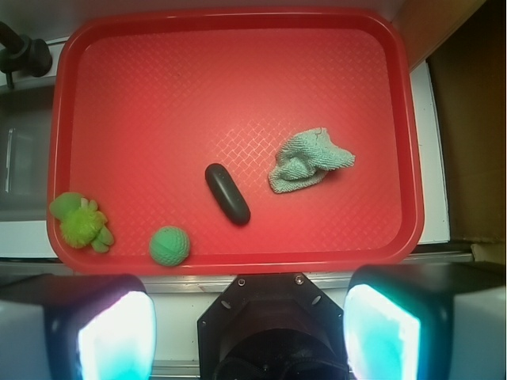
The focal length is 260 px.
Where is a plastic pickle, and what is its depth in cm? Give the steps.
Location: (226, 194)
Opposite edges: (209, 164), (244, 225)
Apparent span = √((244 - 209)² + (225 - 164)²) = 70 px
Actual span ≈ 7.1 cm
Distance = focal length × actual span / apparent span = 260 × 7.1 / 70 = 26.4 cm
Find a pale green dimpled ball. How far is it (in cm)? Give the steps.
Location: (169, 245)
Opposite edges: (149, 246), (189, 246)
Apparent span = 189 - 149 = 40 px
Actual span ≈ 3.9 cm
Distance = focal length × actual span / apparent span = 260 × 3.9 / 40 = 25.4 cm
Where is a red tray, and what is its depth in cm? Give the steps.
Location: (238, 47)
Opposite edges: (51, 146), (416, 139)
Apparent span = √((416 - 51)² + (146 - 139)²) = 365 px
Actual span ≈ 39.7 cm
Distance = focal length × actual span / apparent span = 260 × 39.7 / 365 = 28.3 cm
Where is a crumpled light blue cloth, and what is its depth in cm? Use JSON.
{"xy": [307, 161], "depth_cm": 25.0}
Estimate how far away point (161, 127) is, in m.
0.287
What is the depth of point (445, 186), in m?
0.280
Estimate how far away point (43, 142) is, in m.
0.295
